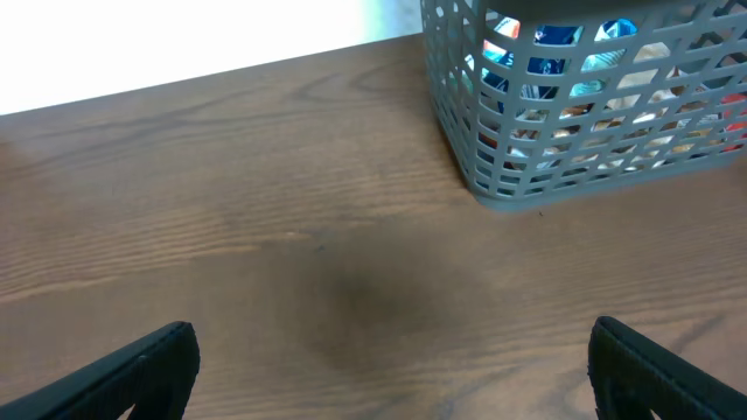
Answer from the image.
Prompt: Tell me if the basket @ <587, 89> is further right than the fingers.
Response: Yep.

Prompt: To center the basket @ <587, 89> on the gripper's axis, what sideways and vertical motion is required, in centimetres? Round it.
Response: You'd move 15 cm right and 3 cm up.

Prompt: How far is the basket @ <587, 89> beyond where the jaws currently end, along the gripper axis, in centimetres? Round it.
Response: Around 21 cm to go.

